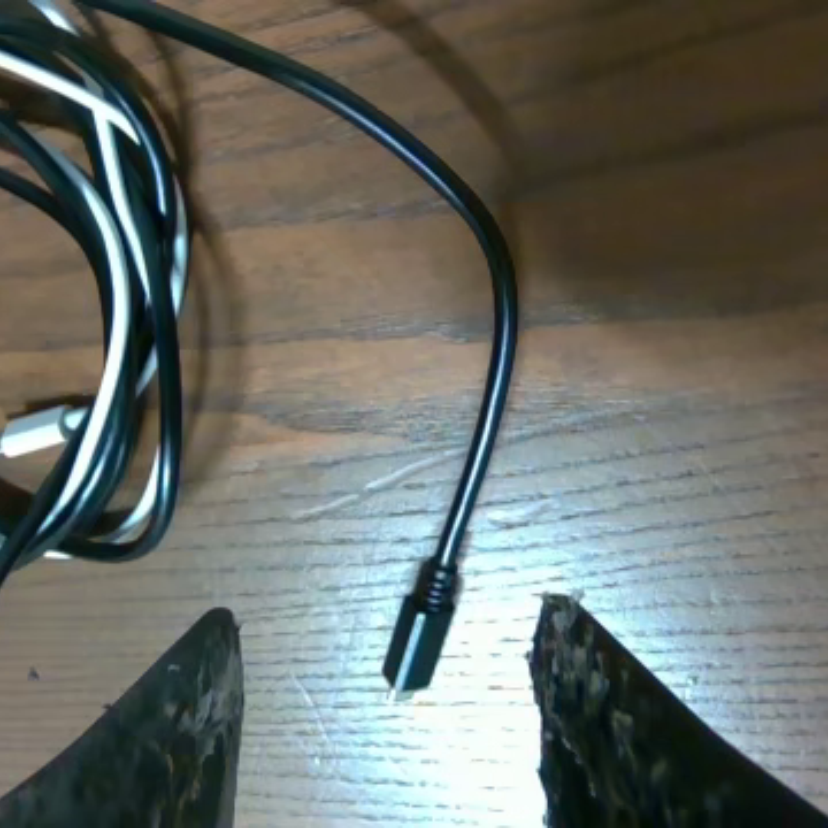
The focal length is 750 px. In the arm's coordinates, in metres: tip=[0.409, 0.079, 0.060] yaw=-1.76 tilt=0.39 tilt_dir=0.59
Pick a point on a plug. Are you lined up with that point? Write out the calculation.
Plug: at (426, 617)
Going straight down, the gripper lands at: (459, 530)
Error right in the picture ≈ -0.007 m
Error up in the picture ≈ -0.021 m
Picture right, in the arm's axes = (cos(yaw), sin(yaw)) = (cos(-1.76), sin(-1.76)) = (-0.188, -0.982)
Picture up, in the arm's axes = (-sin(yaw), cos(yaw)) = (0.982, -0.188)
Move = error right × picture right + error up × picture up = -0.007 × (-0.188, -0.982) + (-0.021) × (0.982, -0.188) = (-0.019, 0.011) m
New position = tip + move = (0.409, 0.079) + (-0.019, 0.011) = (0.390, 0.090) m
Distance to move = √((-0.019)² + 0.011²) = 0.022 m
Lined up (within 0.02 m)? 0.022 ≥ 0.02, so no
